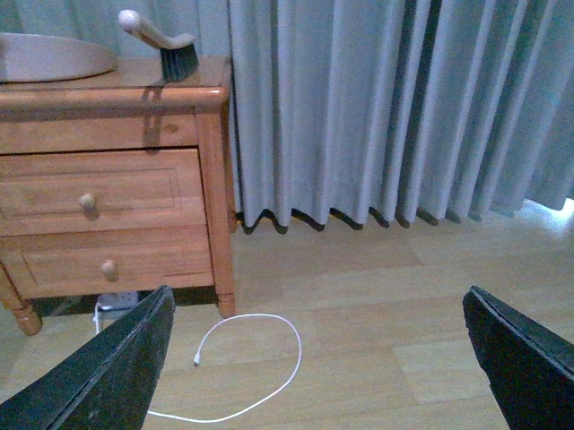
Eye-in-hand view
Between the brush seen at [166, 49] and the spot at pixel [223, 242], what's closest to the camera?
The brush seen at [166, 49] is in front.
Between the spot at pixel [72, 97] and the spot at pixel [367, 184], what's closest to the camera?
The spot at pixel [72, 97] is in front.
Between the spot at pixel [357, 75] and the spot at pixel [500, 215], what's closest to the camera?
The spot at pixel [357, 75] is in front.
What is the depth value of the spot at pixel [543, 297]? A rough figure will do.
Approximately 0.90 m.
